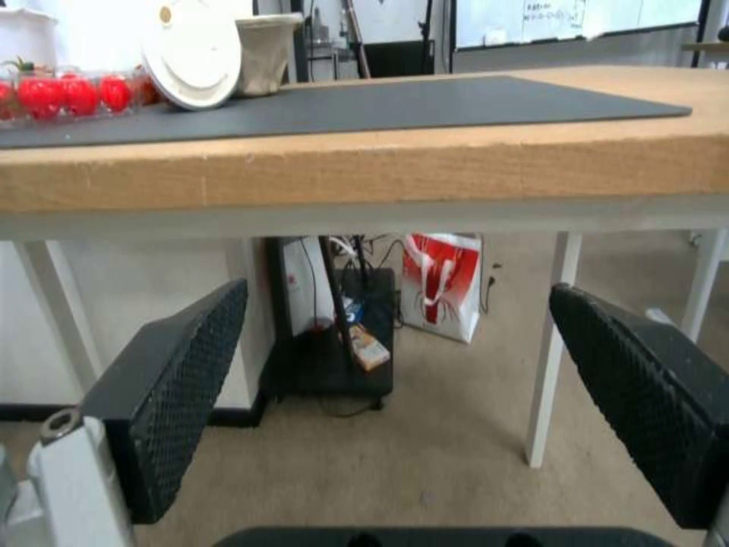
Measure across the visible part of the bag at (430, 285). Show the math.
Actual size: about 28.6 cm
Edges: (402, 284), (479, 289)
Size in the image = sqrt((479 - 402)^2 + (289 - 284)^2) = 77 px
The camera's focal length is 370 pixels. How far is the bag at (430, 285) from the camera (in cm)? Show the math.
Distance = focal length * actual size / size in the image = 370 * 28.6 / 77 = 137.4 cm
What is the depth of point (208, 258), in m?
0.945
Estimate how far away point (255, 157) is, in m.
0.178
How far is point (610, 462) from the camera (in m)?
0.943
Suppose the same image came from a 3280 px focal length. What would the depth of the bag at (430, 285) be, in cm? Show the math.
Distance = focal length * actual size / size in the image = 3280 * 28.6 / 77 = 1218.3 cm
